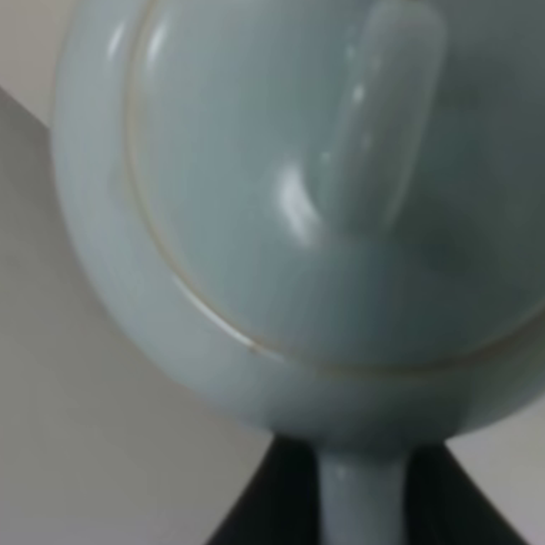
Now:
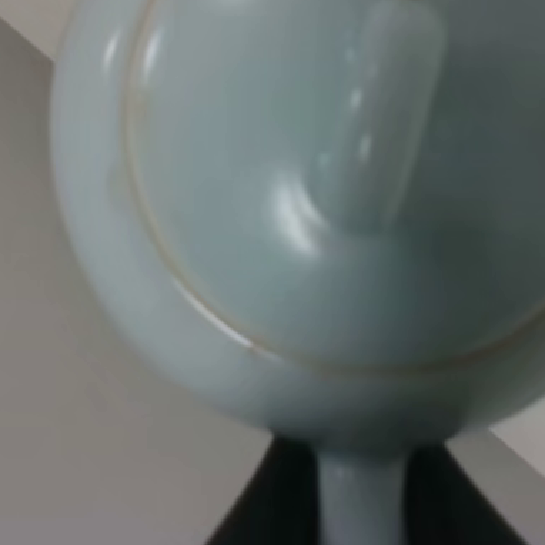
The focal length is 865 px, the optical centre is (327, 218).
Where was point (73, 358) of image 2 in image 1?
[19, 393]
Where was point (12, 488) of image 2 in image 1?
out of view
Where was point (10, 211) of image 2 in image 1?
out of view
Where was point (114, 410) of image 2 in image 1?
[59, 446]
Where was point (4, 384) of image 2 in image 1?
out of view
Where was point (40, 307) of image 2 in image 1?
out of view
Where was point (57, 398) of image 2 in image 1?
[1, 433]
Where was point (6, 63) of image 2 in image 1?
out of view
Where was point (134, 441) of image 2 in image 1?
[79, 478]
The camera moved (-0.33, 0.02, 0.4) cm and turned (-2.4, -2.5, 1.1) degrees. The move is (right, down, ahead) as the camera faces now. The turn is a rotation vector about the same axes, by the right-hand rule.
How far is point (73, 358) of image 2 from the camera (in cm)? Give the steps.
Same point in image 1: (19, 393)
Lens distortion: small
Without the rotation = (19, 393) rotated by (2.4, 2.5, -1.1) degrees = (66, 359)
Disparity in x = 66 − 73 = -7 px, too small to triangulate
Depth by eye ≈ 33.2 cm
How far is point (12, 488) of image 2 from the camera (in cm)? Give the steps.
Same point in image 1: out of view, so can't triangulate
Depth by eye ≈ 30.4 cm
